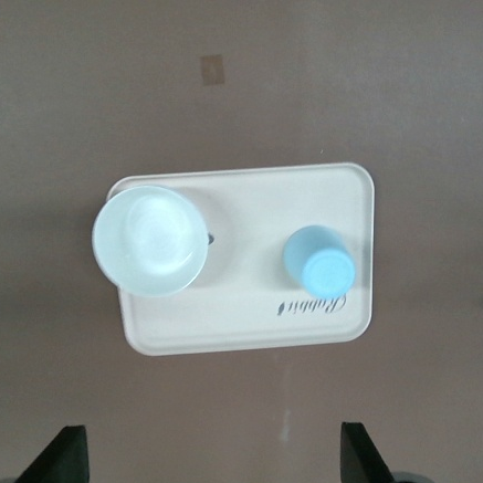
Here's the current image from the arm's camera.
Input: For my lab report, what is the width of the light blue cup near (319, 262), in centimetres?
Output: 6.3 centimetres
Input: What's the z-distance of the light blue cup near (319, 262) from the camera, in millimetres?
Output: 429 millimetres
